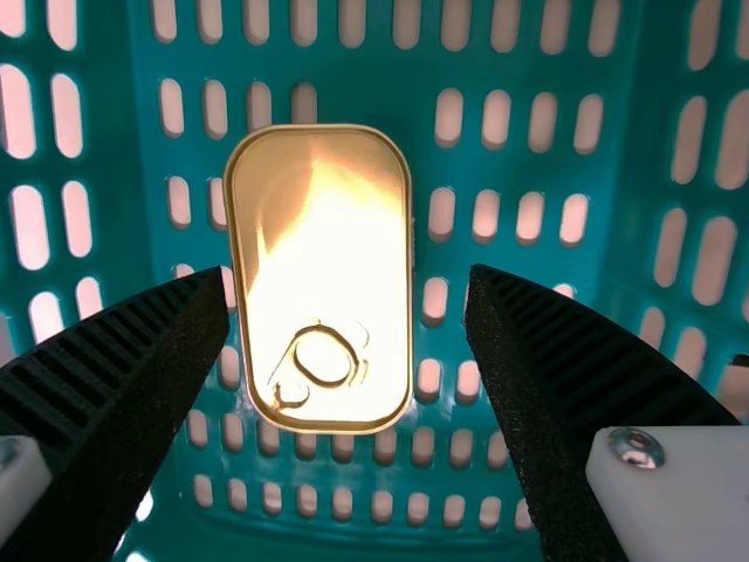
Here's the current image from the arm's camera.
Let's figure out how wide the can seen at (x=322, y=265) is. Give it in cm. Round it. Use a full sentence. Answer: The breadth of the can seen at (x=322, y=265) is about 6 centimeters.
Which is nearer in depth, the slotted basket seen at (x=514, y=70) or the can seen at (x=322, y=265)? Use a full sentence. Answer: Between the slotted basket seen at (x=514, y=70) and the can seen at (x=322, y=265), the lens is nearest to the can.
The length of the can seen at (x=322, y=265) is what (cm)? Round it. Use a full sentence. Answer: Measured along its longest side, the can seen at (x=322, y=265) is about 10 centimeters.
